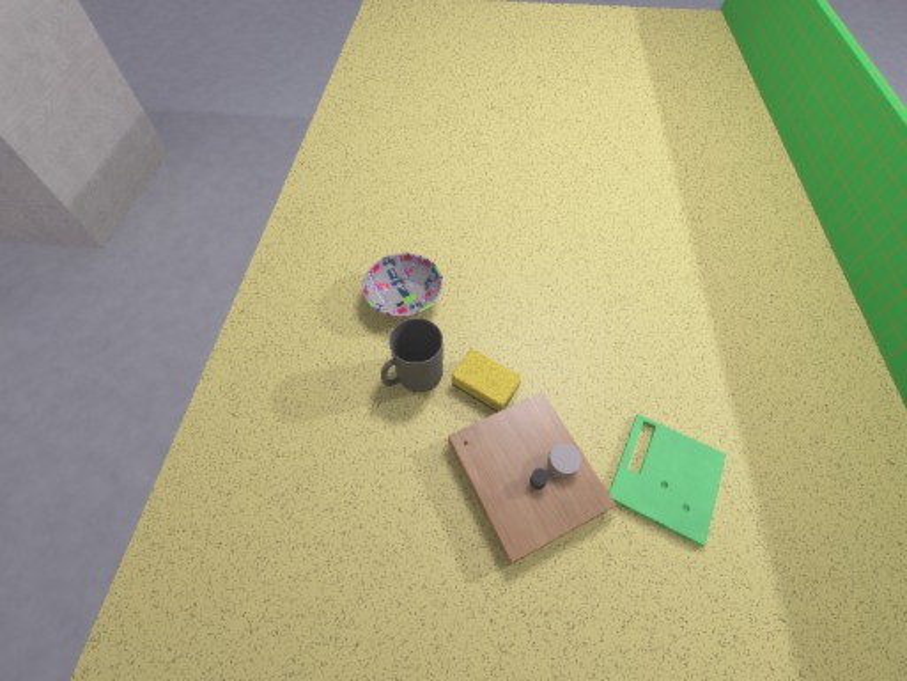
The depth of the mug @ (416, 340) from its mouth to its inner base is 9.3 cm.
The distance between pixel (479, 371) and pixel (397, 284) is 24.0 cm.
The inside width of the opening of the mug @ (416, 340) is 7.5 cm.
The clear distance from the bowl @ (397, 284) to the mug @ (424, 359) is 4.6 cm.
